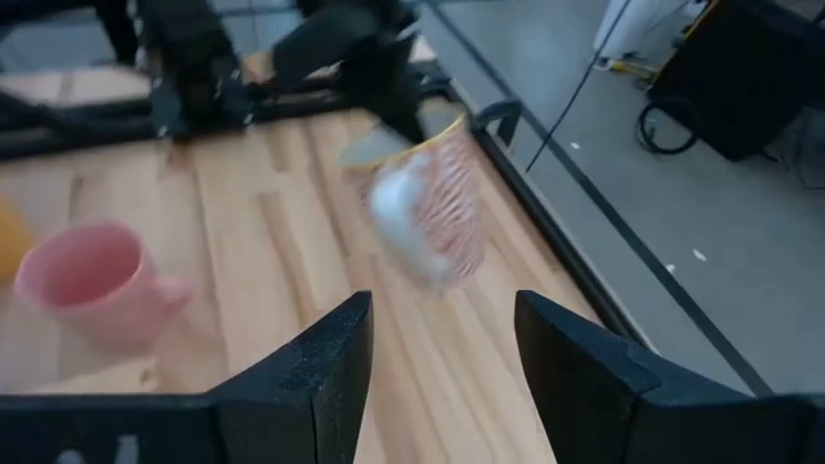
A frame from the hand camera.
How much more forward travel do the fingers need to be level with the pink mug at pixel x=87, y=279? A rough figure will do.
=> approx. 235 millimeters
Is the patterned mug at pixel x=414, y=182 less than 70 millimeters away from the gripper tips or not?
=> nope
Where does the pink mug at pixel x=87, y=279 sit laterally compared with the fingertips? A rough figure will do.
=> left: 298 millimeters
